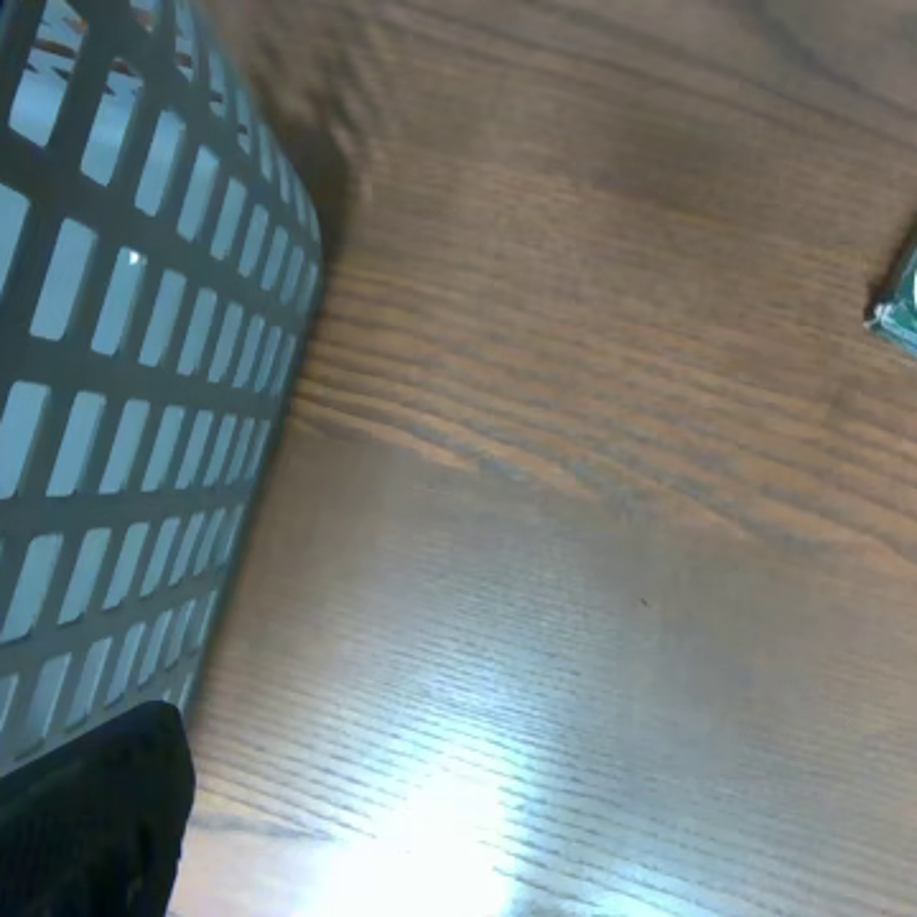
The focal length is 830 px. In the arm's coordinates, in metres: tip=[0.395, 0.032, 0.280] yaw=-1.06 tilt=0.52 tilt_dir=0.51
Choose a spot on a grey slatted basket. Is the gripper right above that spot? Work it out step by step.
Grey slatted basket: at (1, 546)
Where the gripper would land: (580, 574)
Offset right in the picture ~ -0.132 m
Offset up in the picture ~ 0.019 m
Picture right, in the arm's axes = (cos(yaw), sin(yaw)) = (cos(-1.06), sin(-1.06)) = (0.489, -0.872)
Picture up, in the arm's axes = (-sin(yaw), cos(yaw)) = (0.872, 0.489)
Move = offset right * picture right + offset up * picture up = -0.132 * (0.489, -0.872) + 0.019 * (0.872, 0.489) = (-0.048, 0.124) m
Goal = tip + move = (0.395, 0.032) + (-0.048, 0.124) = (0.347, 0.156) m
Distance to move = sqrt((-0.048)**2 + 0.124**2) = 0.133 m
Lined up (within 0.02 m)? 0.133 >= 0.02, so no
